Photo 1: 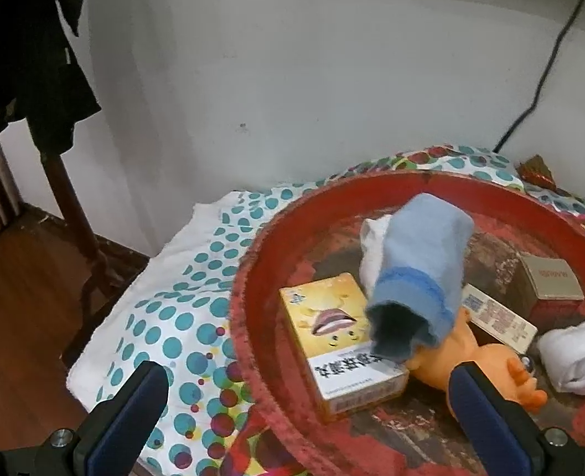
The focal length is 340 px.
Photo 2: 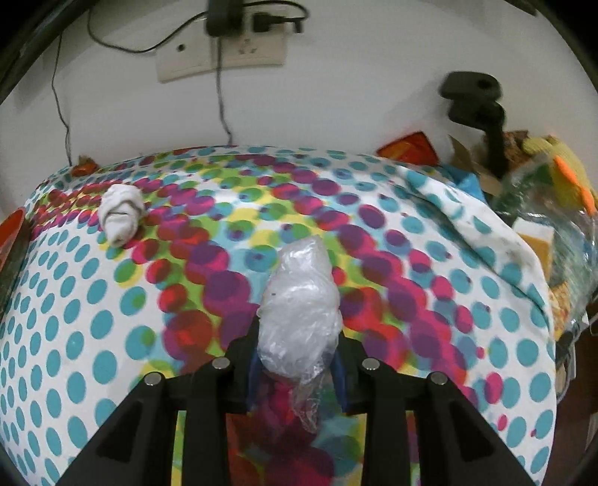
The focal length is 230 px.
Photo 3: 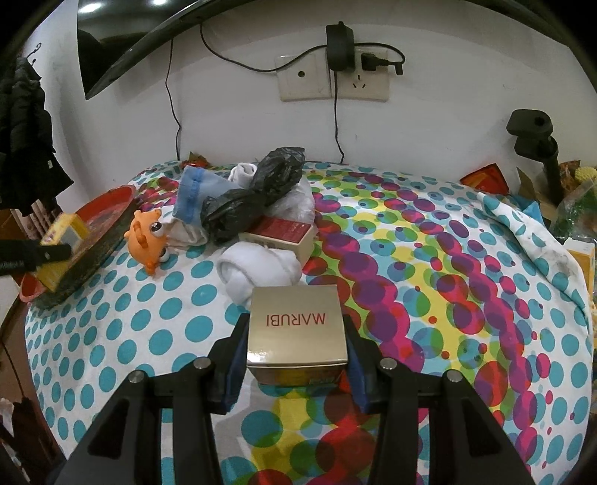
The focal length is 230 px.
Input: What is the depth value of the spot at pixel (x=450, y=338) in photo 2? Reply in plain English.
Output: The estimated depth of the spot at pixel (x=450, y=338) in photo 2 from the camera is 12.2 cm.
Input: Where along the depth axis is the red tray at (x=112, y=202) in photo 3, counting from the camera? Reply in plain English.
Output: Seen from the camera, the red tray at (x=112, y=202) in photo 3 lies at a depth of 39.8 cm.
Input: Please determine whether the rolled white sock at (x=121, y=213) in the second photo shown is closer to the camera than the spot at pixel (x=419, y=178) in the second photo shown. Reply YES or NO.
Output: YES.
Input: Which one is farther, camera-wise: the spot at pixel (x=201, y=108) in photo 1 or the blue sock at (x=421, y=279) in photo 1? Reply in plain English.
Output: Out of the spot at pixel (x=201, y=108) in photo 1 and the blue sock at (x=421, y=279) in photo 1, the one further from the camera is the spot at pixel (x=201, y=108) in photo 1.
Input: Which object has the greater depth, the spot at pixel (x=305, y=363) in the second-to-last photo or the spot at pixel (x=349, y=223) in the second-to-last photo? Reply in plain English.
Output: Of the spot at pixel (x=305, y=363) in the second-to-last photo and the spot at pixel (x=349, y=223) in the second-to-last photo, the camera is farther from the spot at pixel (x=349, y=223) in the second-to-last photo.
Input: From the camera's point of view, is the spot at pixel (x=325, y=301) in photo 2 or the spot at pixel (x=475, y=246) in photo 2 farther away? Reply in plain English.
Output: Looking at the spot at pixel (x=475, y=246) in photo 2 and the spot at pixel (x=325, y=301) in photo 2, the one further back is the spot at pixel (x=475, y=246) in photo 2.
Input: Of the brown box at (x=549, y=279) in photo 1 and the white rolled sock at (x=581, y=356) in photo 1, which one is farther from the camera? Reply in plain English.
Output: Comparing the white rolled sock at (x=581, y=356) in photo 1 with the brown box at (x=549, y=279) in photo 1, the object at greater depth is the brown box.
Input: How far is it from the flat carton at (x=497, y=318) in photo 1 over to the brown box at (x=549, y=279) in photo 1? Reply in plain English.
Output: As the crow flies, the flat carton at (x=497, y=318) in photo 1 to the brown box at (x=549, y=279) in photo 1 is 5.5 cm.
